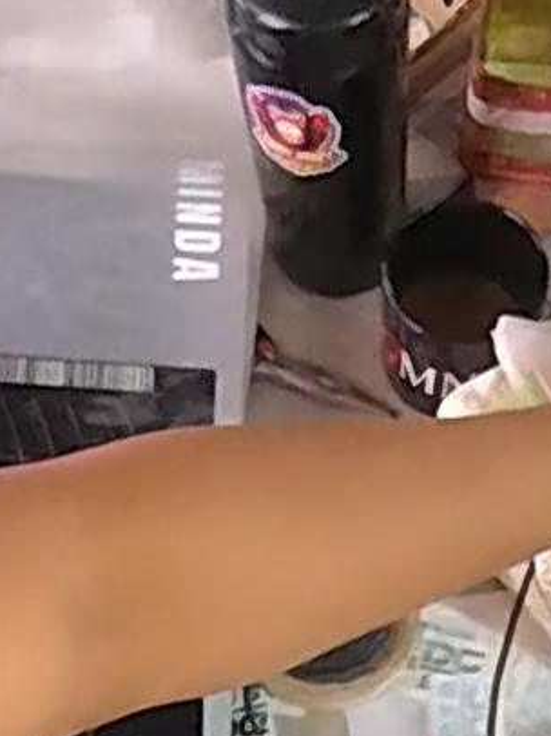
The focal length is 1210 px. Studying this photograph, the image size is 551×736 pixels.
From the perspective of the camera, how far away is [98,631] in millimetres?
354

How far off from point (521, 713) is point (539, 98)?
1.041ft

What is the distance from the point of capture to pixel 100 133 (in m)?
0.732

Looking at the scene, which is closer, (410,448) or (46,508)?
(46,508)

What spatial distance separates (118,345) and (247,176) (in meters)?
0.138

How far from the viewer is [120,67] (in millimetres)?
753

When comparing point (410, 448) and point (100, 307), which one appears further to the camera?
point (100, 307)

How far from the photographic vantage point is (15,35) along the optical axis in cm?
77.8

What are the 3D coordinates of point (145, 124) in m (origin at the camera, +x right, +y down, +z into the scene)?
(-0.075, -0.141, 0.726)

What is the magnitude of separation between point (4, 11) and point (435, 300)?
34.2 cm

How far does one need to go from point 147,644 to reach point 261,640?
0.130ft

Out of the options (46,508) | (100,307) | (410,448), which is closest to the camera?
(46,508)

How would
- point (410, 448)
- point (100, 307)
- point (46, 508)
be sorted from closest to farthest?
point (46, 508)
point (410, 448)
point (100, 307)

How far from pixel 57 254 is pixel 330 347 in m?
0.161

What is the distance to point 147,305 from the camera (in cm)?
61.9

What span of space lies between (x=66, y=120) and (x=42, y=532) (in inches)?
17.30

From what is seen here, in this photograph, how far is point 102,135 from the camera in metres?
0.732

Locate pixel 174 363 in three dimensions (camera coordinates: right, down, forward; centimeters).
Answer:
(-4.9, -0.2, 60.8)

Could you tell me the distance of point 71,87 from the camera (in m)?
0.752

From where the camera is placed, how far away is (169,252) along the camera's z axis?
63.1cm

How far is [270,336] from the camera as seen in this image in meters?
0.679

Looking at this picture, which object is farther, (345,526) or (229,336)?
(229,336)

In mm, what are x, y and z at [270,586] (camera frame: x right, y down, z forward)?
(-1, 69, 377)
